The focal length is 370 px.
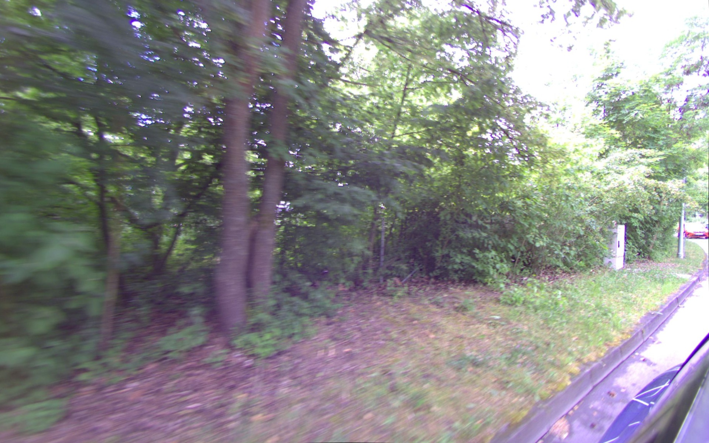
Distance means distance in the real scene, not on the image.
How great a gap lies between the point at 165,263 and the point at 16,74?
2.66 metres

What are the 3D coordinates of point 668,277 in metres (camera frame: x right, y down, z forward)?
(6.54, 1.18, 7.52)

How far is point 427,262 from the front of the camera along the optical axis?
291 inches

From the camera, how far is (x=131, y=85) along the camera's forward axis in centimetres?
202

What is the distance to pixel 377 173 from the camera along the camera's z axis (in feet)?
13.8

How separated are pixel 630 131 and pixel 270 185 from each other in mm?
15261

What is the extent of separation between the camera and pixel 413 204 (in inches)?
281

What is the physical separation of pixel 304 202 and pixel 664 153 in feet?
39.8

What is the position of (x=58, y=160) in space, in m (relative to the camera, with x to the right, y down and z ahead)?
(-1.53, -0.29, 1.93)

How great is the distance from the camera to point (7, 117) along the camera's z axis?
2.10 m

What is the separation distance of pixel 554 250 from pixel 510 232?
1.46 metres

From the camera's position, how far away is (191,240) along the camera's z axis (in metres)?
3.77

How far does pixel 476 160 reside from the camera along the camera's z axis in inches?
264

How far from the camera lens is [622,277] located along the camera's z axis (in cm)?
705

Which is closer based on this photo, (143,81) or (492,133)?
(143,81)

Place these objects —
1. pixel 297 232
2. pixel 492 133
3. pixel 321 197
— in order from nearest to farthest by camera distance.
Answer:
1. pixel 321 197
2. pixel 297 232
3. pixel 492 133

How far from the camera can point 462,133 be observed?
19.1 ft

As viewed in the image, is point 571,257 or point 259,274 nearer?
point 259,274

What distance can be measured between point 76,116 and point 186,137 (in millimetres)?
875

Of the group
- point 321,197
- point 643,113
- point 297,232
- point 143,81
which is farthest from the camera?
point 643,113

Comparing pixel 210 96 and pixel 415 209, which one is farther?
pixel 415 209

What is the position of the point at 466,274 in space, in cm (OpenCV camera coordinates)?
(223, 105, 702)

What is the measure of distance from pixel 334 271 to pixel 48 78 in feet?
18.3
